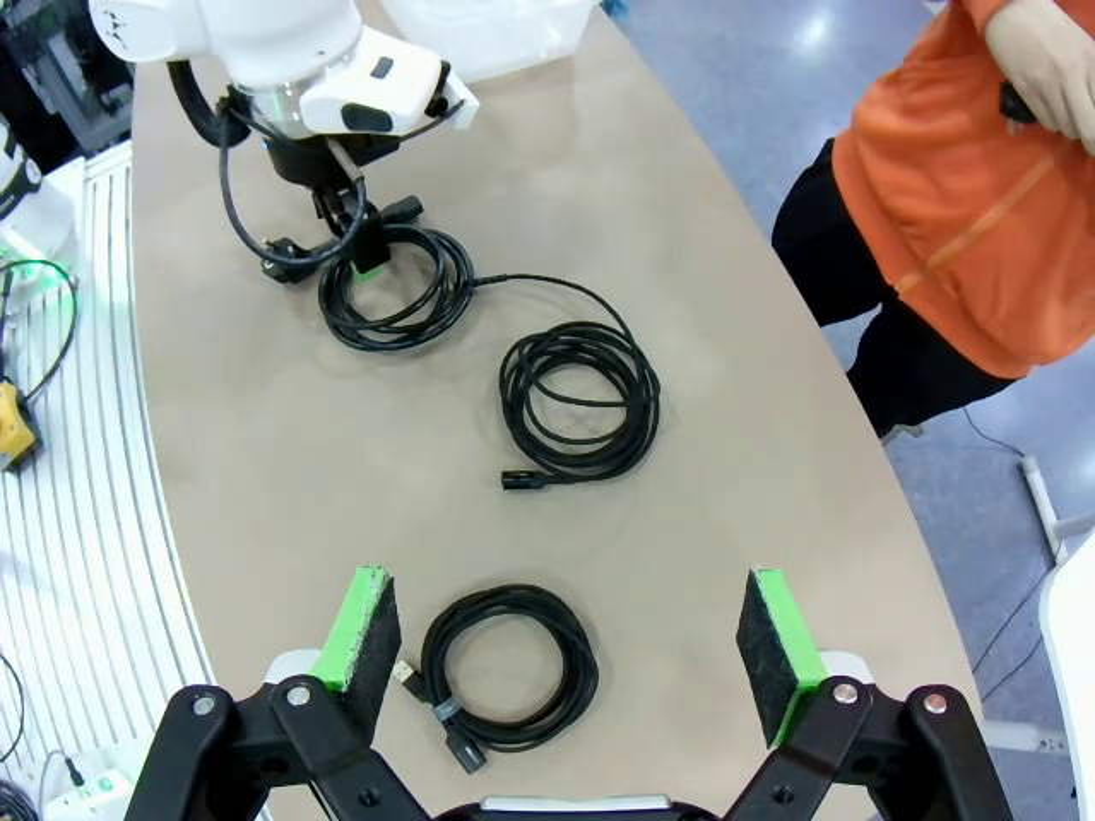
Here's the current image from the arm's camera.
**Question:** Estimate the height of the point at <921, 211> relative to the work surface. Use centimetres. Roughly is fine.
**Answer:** roughly 7 cm

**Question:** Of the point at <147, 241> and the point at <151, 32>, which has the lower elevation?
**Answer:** the point at <147, 241>

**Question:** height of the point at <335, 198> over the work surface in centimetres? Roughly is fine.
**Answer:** roughly 10 cm

